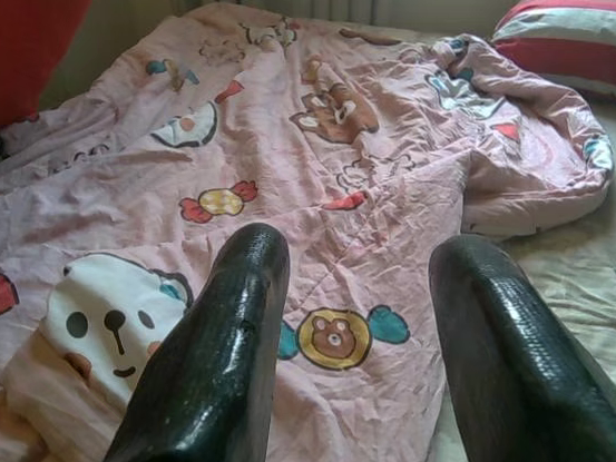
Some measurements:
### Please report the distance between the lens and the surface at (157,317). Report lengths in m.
about 0.425 metres

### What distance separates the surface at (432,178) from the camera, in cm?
about 58.1 centimetres

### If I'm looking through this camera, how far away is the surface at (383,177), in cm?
about 72.4 centimetres

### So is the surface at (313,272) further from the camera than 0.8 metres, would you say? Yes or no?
no

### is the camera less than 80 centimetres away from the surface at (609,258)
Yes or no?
yes

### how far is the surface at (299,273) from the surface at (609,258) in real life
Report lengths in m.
about 0.451 metres

